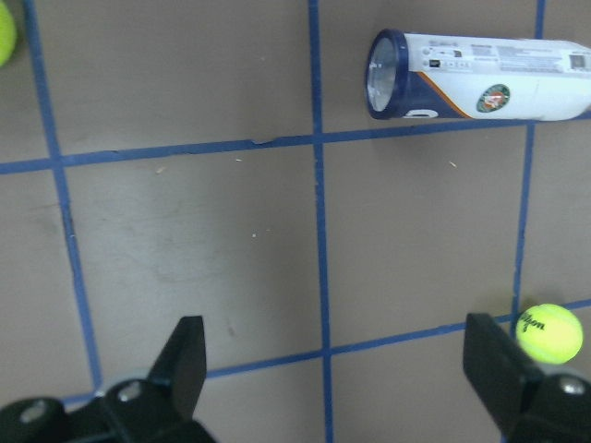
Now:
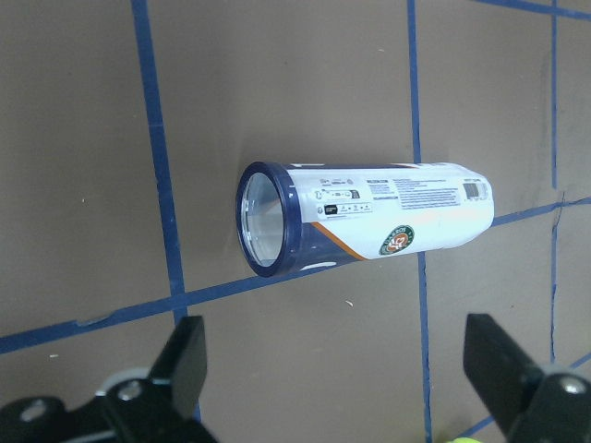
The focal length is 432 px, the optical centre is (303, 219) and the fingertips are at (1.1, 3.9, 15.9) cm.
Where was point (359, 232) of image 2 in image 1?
[458, 85]
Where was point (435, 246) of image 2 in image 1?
[534, 113]
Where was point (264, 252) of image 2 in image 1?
[381, 102]
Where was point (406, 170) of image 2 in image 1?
[513, 41]
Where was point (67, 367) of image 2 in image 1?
[246, 170]
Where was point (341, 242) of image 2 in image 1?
[440, 91]
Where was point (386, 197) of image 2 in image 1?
[486, 59]
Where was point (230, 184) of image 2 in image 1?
[363, 53]
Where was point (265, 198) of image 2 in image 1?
[389, 64]
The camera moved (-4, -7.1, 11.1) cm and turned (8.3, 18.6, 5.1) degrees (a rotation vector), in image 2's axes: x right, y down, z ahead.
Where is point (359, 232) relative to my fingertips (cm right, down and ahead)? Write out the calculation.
Match in image 1: (458, 85)
Lens distortion: small
Without the rotation = (458, 85) rotated by (-8.3, -18.6, -5.1) degrees = (300, 151)
Shift in y = 151 - 232 = -81 px
Pixels from centre = 151 - 219 = -68 px
Depth = (focal length × move down - pixels from centre × move ahead) / shift = (432 × (-7.1) - (-68) × 11.1) / (-81) = (-3067.2 - (-754.8)) / (-81) = -2312.4 / (-81) = 28.5 cm
Right of the camera = (x - centre x) × depth / focal length = (359 - 303) × 28.5 / 432 = 3.7 cm
Down from the camera = (y - centre y) × depth / focal length = (232 - 219) × 28.5 / 432 = 0.9 cm
Offset = (right, down, depth) - fingertips = (3.7, 0.9, 28.5) - (1.1, 3.9, 15.9) = (2.6, -3.0, 12.6) cm
Between the fingers? no
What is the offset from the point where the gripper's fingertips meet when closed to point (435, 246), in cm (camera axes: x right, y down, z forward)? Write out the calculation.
Match in image 1: (534, 113)
Lens distortion: small
Without the rotation = (534, 113) rotated by (-8.3, -18.6, -5.1) degrees = (366, 174)
Shift in y = 174 - 246 = -72 px
Pixels from centre = 174 - 219 = -45 px
Depth = (focal length × move down - pixels from centre × move ahead) / shift = (432 × (-7.1) - (-45) × 11.1) / (-72) = (-3067.2 - (-499.5)) / (-72) = -2567.7 / (-72) = 35.7 cm
Right of the camera = (x - centre x) × depth / focal length = (435 - 303) × 35.7 / 432 = 10.9 cm
Down from the camera = (y - centre y) × depth / focal length = (246 - 219) × 35.7 / 432 = 2.2 cm
Offset = (right, down, depth) - fingertips = (10.9, 2.2, 35.7) - (1.1, 3.9, 15.9) = (9.8, -1.7, 19.8) cm
Between the fingers? no
